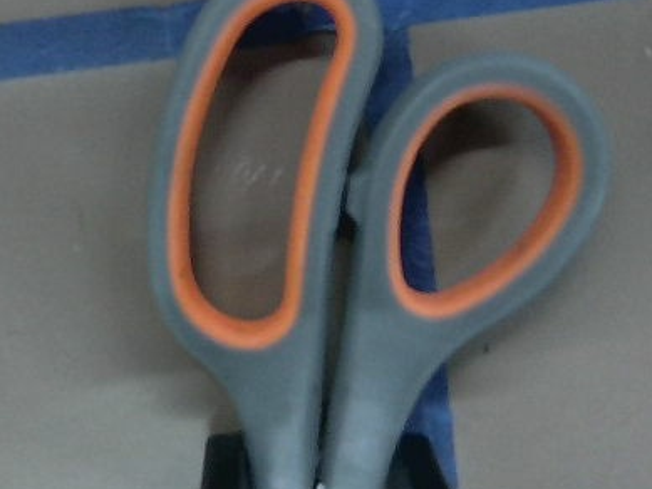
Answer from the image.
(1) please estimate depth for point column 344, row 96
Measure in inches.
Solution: Point column 344, row 96 sits about 5.5 in away.
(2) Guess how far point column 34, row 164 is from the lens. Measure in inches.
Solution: It's roughly 5.5 in from the lens.
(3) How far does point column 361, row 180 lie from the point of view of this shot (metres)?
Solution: Around 0.141 m.
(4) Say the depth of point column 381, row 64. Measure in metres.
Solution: 0.146 m from the camera.
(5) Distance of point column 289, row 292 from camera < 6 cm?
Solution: no
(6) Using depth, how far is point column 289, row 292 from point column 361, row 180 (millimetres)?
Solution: ~24 mm
